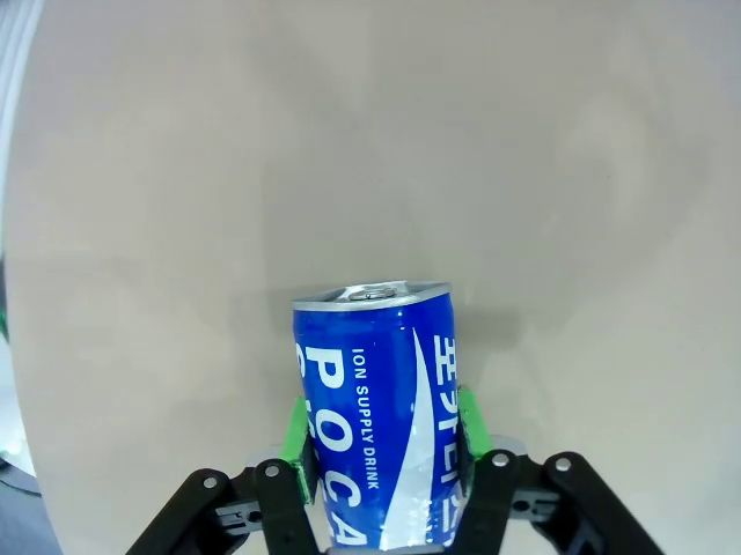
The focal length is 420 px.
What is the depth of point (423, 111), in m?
0.156
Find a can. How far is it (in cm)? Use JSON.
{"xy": [374, 341], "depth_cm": 10.4}
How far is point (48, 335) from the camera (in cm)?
18.1
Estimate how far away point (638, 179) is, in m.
0.152
